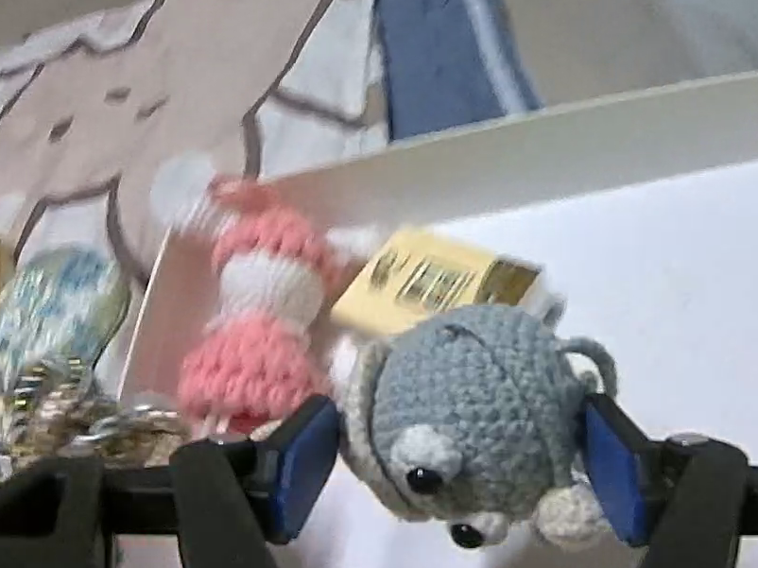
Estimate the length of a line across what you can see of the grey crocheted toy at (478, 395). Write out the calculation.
Physical size ≈ 4.7 cm
Opposite edges: (478, 305), (478, 546)
Size in pixels = 546 − 305 = 241 px
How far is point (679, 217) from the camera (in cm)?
30.4
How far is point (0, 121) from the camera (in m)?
0.504
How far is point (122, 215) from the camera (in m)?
0.389
